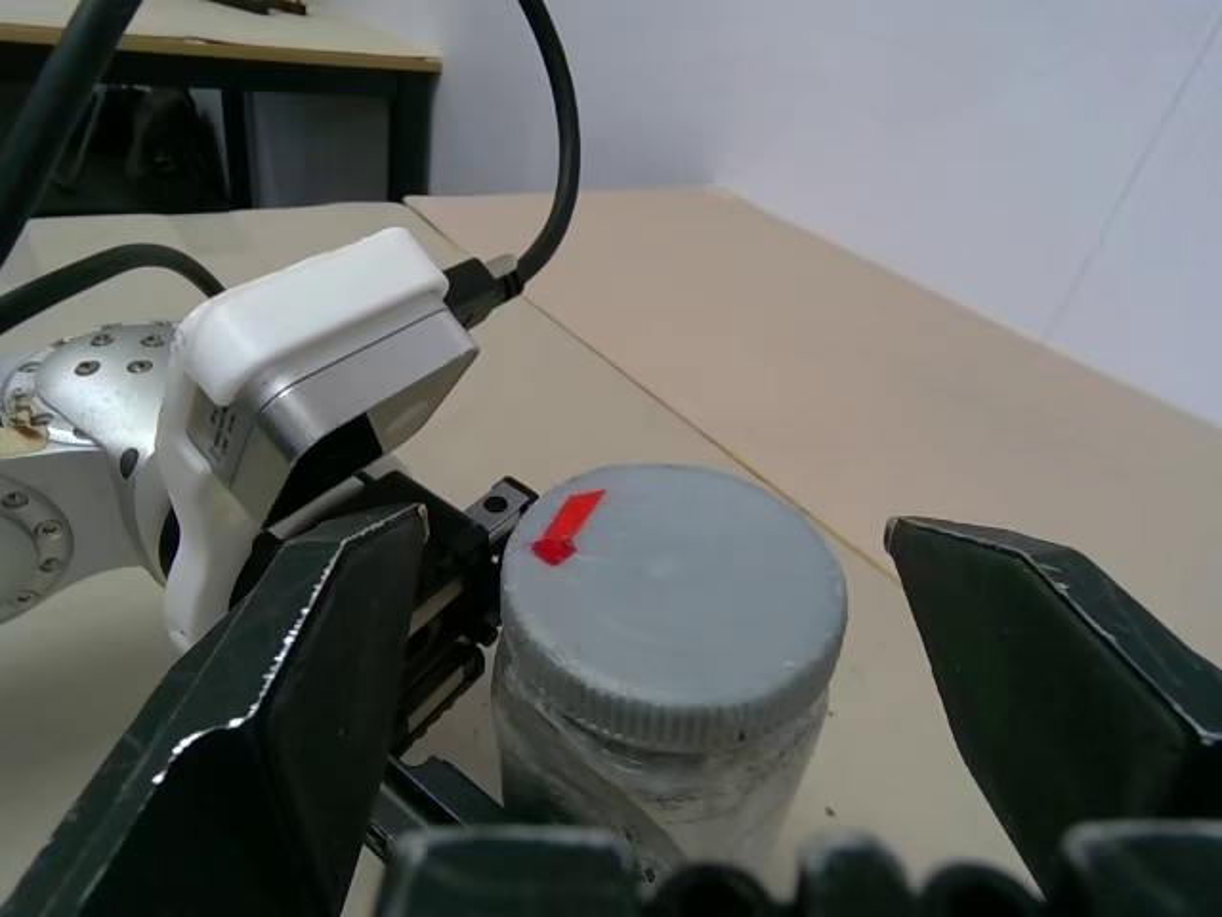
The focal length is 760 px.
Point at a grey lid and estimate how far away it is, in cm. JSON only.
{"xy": [684, 631], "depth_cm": 9.7}
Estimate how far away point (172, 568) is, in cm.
14.9
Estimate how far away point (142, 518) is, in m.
0.167
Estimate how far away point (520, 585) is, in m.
0.101
